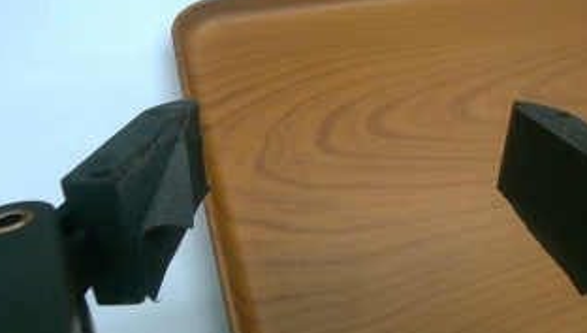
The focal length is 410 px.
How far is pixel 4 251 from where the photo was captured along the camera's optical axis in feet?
0.21

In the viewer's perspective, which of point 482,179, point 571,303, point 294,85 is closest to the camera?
point 571,303

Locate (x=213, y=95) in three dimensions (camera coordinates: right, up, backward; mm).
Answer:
(-39, 36, -208)

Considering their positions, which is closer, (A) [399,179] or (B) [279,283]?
(B) [279,283]

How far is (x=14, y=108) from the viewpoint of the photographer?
0.21m

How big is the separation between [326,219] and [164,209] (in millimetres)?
86

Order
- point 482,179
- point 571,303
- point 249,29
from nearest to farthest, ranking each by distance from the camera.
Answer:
point 571,303
point 482,179
point 249,29

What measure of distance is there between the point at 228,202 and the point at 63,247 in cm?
10.4

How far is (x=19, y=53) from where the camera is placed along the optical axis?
23.4cm

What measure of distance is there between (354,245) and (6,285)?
116mm

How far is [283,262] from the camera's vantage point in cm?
15.2

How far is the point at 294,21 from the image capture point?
0.816ft

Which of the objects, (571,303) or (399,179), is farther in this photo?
(399,179)

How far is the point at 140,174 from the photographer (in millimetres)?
78

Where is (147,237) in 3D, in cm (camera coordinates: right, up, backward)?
(-2.8, -1.4, -8.1)

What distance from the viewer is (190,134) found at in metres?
0.10

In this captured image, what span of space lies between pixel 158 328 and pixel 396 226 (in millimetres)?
93

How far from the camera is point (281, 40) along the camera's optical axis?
237 mm

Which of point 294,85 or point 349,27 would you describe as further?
point 349,27

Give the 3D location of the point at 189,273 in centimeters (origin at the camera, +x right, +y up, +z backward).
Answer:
(-3.8, -3.9, -15.5)

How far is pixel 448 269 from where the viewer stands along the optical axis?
5.87 inches

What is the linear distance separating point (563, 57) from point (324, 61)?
148 mm

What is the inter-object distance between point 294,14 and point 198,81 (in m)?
0.08
